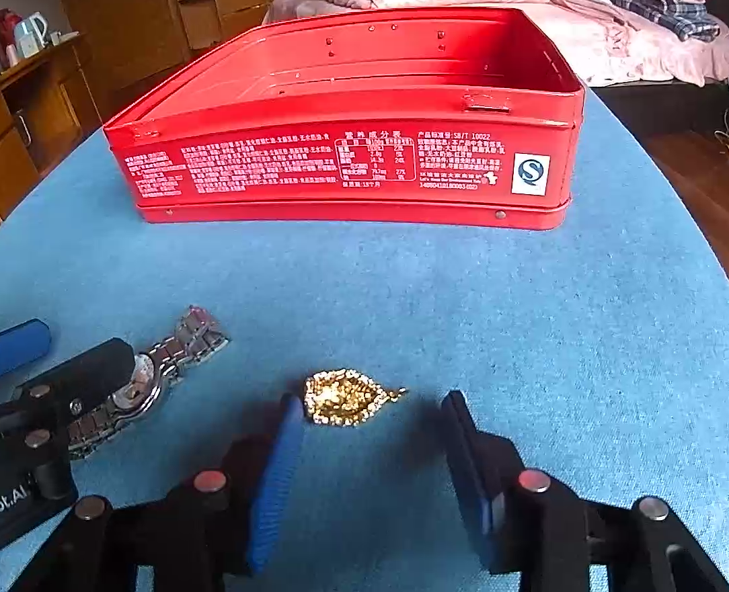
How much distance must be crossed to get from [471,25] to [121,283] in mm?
326

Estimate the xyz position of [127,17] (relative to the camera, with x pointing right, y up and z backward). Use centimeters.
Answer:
(-206.1, 242.0, -251.9)

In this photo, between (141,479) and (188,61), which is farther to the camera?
(188,61)

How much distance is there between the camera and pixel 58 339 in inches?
6.73

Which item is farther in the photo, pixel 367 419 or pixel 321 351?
pixel 321 351

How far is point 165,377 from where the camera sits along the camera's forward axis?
5.43 inches

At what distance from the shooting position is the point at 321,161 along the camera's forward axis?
0.174 meters

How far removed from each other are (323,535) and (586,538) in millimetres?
76

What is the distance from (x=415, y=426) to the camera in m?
0.122

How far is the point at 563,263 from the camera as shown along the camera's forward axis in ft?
0.525

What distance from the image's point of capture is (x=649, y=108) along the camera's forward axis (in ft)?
3.537

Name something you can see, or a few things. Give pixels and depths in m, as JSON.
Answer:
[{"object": "gold pendant", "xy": [346, 396], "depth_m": 0.127}]

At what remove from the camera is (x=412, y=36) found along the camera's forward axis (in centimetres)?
30.8

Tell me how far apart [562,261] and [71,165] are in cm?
46.0

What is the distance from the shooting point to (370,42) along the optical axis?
0.319 m

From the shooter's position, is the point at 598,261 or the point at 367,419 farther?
the point at 598,261

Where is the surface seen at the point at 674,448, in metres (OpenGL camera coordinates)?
(0.100, -0.049, -0.099)

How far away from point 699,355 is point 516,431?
3.33 inches
